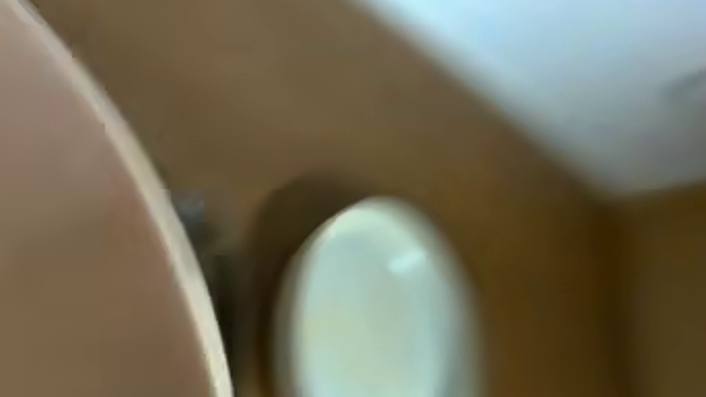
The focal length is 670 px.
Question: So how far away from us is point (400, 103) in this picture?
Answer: approximately 53.1 centimeters

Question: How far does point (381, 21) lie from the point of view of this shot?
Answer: approximately 54.3 centimeters

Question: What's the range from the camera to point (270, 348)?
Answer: approximately 36.5 centimeters

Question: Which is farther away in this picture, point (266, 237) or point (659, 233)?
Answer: point (659, 233)

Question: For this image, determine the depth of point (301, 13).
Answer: approximately 46.3 centimeters

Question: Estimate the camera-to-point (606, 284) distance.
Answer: approximately 76.8 centimeters

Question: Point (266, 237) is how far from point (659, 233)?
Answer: approximately 59.3 centimeters

